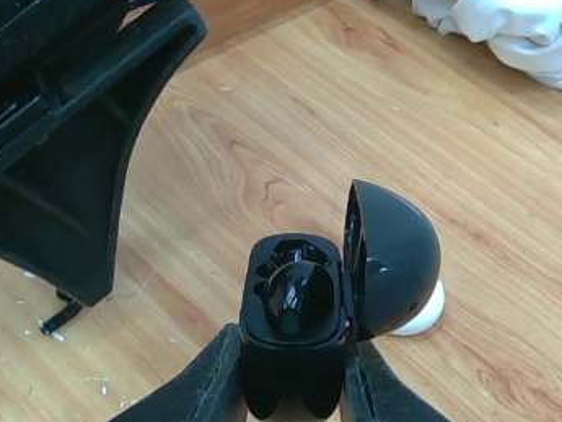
Query: How far back from the lens is pixel (499, 323)?
Result: ~35.1 centimetres
Query: Between pixel (80, 17) and pixel (297, 15), what's the distance?
Result: ~37.1 centimetres
Query: what's the real distance pixel (399, 18) to pixel (271, 289)
Result: ~49.1 centimetres
